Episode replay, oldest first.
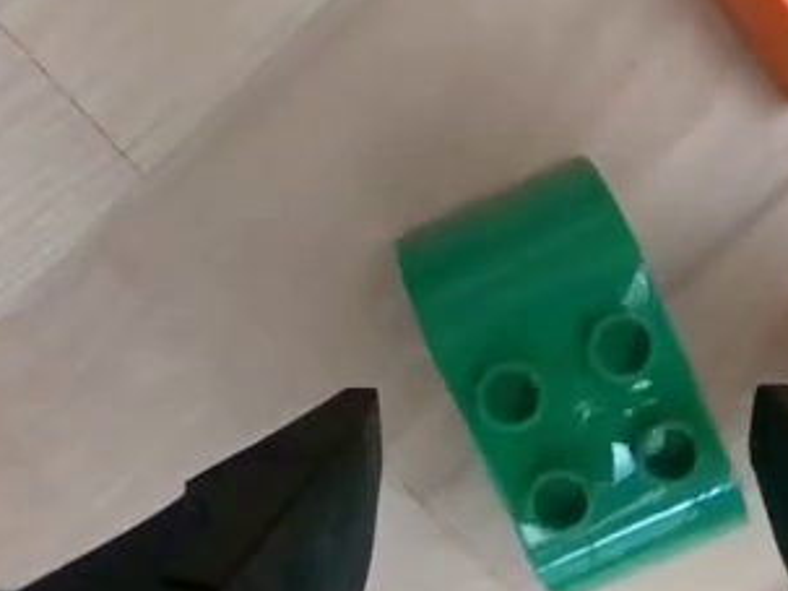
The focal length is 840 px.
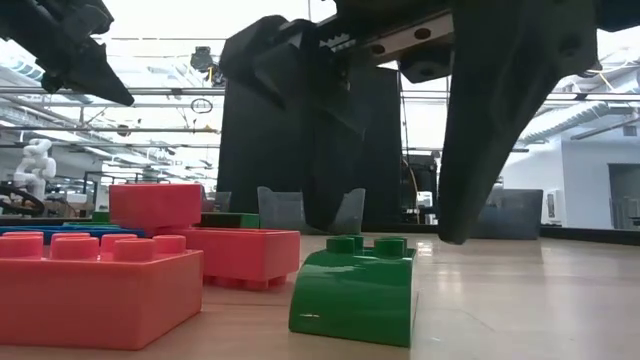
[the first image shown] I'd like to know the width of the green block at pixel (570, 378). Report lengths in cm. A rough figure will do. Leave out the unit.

3

